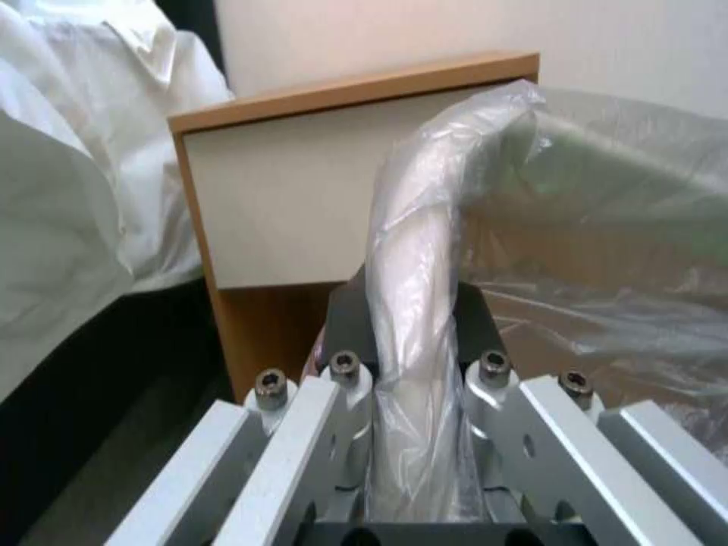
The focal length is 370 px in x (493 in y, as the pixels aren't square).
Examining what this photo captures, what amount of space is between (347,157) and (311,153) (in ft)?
0.13

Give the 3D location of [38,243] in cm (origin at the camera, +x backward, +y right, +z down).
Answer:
(-29.0, -25.6, -1.8)

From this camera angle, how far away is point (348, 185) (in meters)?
0.40

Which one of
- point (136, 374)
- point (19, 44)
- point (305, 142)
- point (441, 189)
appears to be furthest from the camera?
point (136, 374)

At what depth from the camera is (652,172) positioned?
0.412 feet

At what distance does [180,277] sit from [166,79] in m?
0.21

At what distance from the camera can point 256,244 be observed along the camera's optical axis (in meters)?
0.45

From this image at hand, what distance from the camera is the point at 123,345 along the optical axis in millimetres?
452

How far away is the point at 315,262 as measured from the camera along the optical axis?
1.447 ft

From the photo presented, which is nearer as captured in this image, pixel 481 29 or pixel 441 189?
pixel 441 189

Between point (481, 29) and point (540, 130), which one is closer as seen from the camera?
point (540, 130)

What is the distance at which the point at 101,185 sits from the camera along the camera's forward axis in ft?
0.87

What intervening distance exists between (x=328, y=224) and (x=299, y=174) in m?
0.05

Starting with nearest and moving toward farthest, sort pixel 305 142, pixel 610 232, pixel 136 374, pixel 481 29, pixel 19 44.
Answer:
pixel 610 232
pixel 19 44
pixel 305 142
pixel 136 374
pixel 481 29

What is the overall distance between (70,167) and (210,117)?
0.524 feet

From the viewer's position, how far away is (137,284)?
0.44m

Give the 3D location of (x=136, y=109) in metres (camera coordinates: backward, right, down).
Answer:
(-0.482, -0.297, -0.161)

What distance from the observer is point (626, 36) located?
59.2 centimetres

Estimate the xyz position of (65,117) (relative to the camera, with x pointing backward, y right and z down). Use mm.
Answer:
(-251, -203, -80)

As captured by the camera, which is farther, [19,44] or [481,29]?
[481,29]

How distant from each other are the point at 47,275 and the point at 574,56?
73.4 cm

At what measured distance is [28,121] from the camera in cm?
19.5

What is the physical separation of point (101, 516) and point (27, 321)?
0.28m
